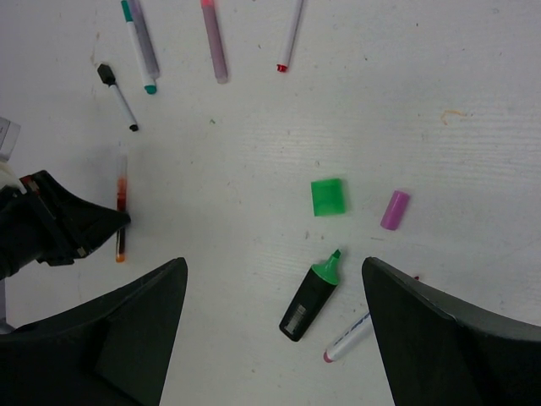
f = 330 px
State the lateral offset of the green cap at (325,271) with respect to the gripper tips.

right by 1.7 inches

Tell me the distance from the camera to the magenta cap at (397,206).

10.1 inches

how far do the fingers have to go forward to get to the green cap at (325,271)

2.3 inches

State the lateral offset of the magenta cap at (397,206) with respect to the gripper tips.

right by 3.7 inches

